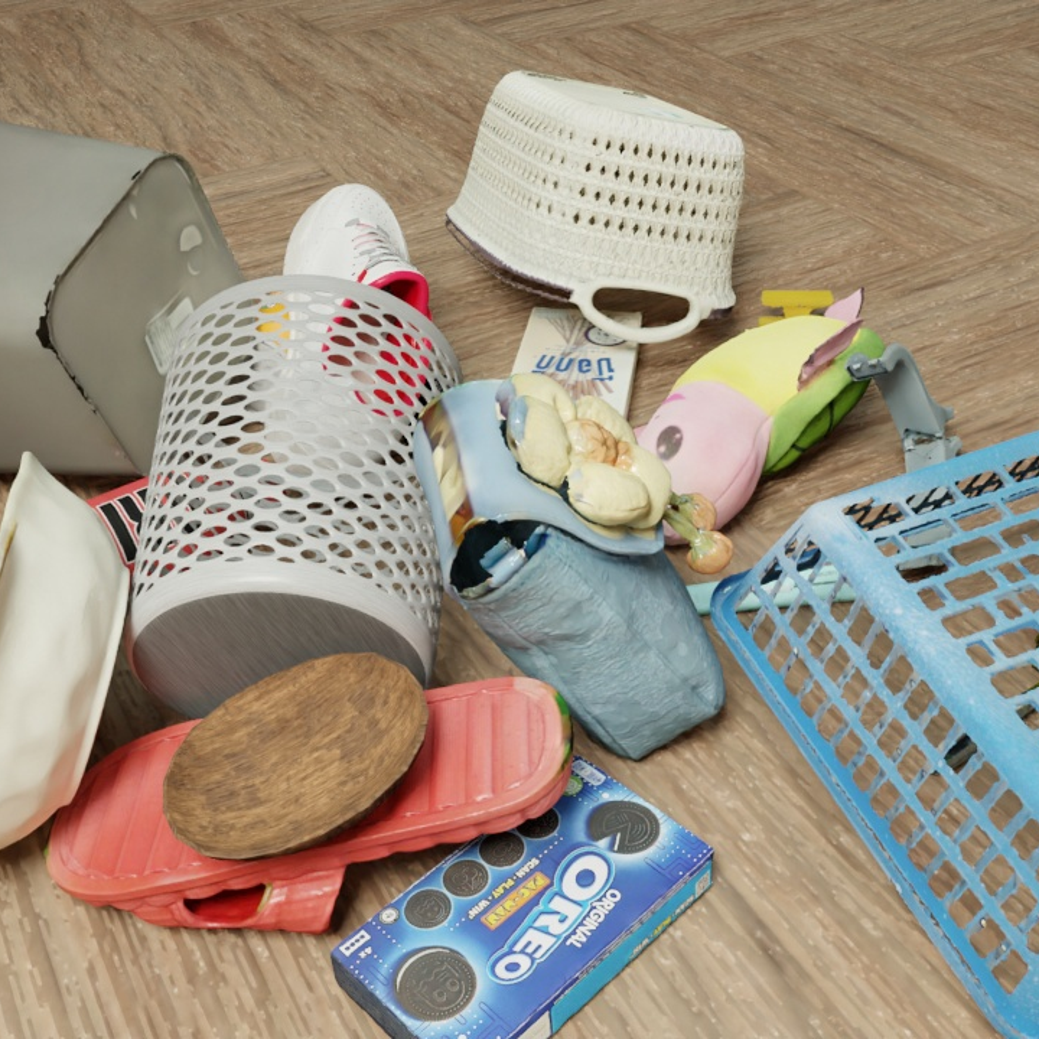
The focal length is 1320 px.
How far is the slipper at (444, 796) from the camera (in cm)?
58.2
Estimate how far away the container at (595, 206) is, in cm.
96.1
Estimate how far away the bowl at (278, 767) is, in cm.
54.5
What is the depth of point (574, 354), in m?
0.897
